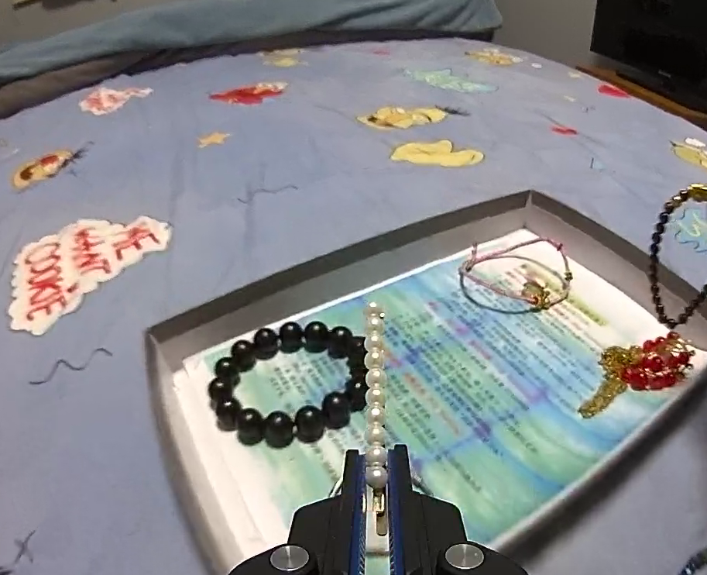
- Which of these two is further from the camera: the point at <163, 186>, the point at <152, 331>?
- the point at <163, 186>
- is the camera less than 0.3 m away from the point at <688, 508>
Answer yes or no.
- yes
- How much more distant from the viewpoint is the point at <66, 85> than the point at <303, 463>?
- 0.650 m
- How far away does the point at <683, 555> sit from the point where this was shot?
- 0.156 m
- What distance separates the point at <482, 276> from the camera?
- 0.317 m
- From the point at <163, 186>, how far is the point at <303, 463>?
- 0.356 m
